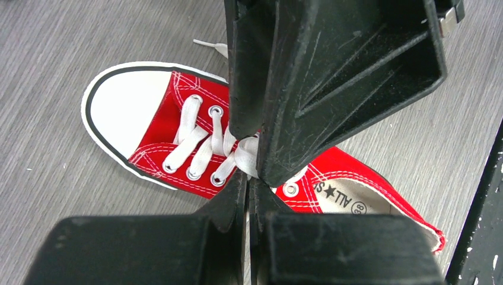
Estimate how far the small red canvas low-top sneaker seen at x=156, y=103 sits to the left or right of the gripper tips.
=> 0.060 metres to the left
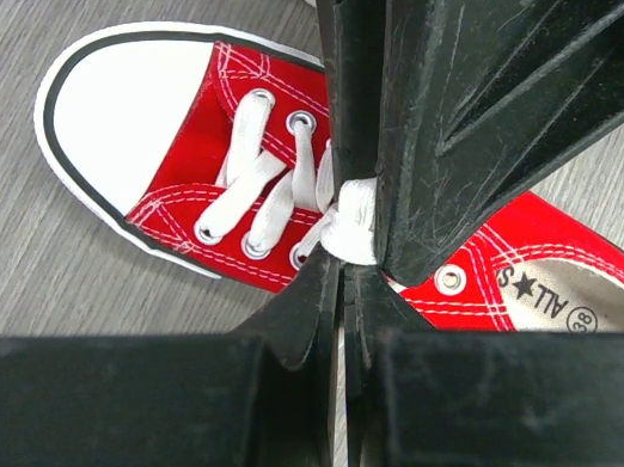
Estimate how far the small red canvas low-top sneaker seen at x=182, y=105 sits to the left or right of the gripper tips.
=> 0.052 metres to the left
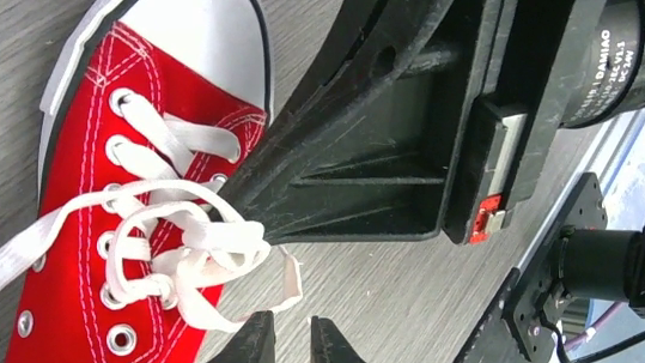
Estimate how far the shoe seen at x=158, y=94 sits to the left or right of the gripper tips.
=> 0.045 metres to the left
